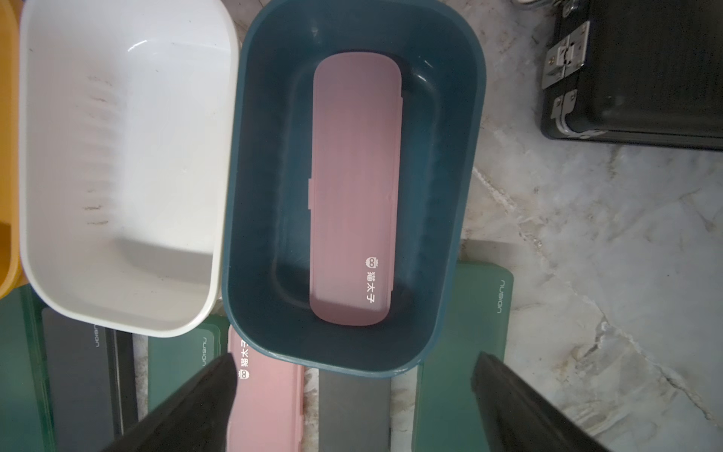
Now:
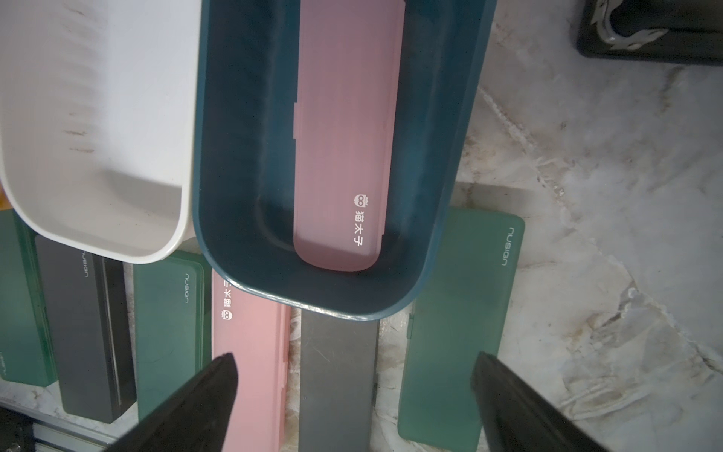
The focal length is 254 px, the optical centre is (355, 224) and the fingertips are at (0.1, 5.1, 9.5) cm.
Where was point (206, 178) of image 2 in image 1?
[234, 252]
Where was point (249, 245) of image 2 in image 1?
[268, 307]
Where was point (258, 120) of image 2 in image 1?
[274, 192]
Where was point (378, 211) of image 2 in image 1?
[387, 271]
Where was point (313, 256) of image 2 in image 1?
[328, 313]
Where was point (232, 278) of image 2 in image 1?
[253, 341]
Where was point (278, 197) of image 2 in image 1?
[291, 257]
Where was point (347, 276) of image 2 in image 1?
[360, 330]
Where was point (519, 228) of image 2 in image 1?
[509, 280]
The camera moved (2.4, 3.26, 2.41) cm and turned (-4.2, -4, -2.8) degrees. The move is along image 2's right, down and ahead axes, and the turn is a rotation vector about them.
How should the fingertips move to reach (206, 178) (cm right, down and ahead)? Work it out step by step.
Match in image 1: (234, 252)
Lens distortion: small, but non-square pixels can throw off triangulation
Depth by eye ≈ 17.1 cm
Right of the camera ≈ -10.1 cm
Down from the camera ≈ -2.9 cm
From the fingertips = (right, down, depth) - fingertips = (-10.1, -2.9, 17.1) - (0.1, 5.1, 9.5) = (-10.2, -8.0, 7.6) cm
Between the fingers? no
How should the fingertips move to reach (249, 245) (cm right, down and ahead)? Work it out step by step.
Match in image 1: (268, 307)
Lens distortion: small, but non-square pixels can throw off triangulation
Depth by eye ≈ 20.8 cm
Right of the camera = (x - centre x) × depth / focal length = (249 - 355) × 20.8 / 254 = -8.7 cm
Down from the camera = (y - centre y) × depth / focal length = (245 - 224) × 20.8 / 254 = 1.7 cm
From the fingertips = (right, down, depth) - fingertips = (-8.7, 1.7, 20.8) - (0.1, 5.1, 9.5) = (-8.8, -3.4, 11.3) cm
Between the fingers? no
